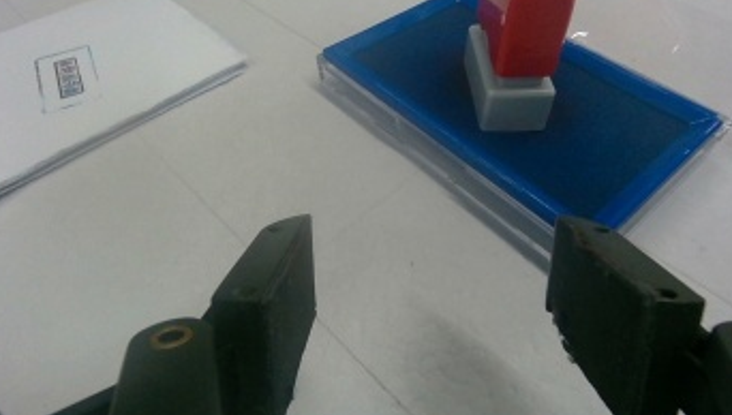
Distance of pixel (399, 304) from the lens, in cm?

14.2 centimeters or so.

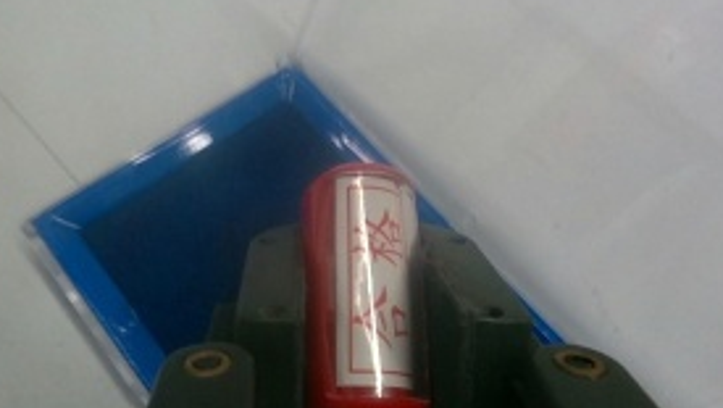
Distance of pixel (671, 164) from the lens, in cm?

19.0 centimeters or so.

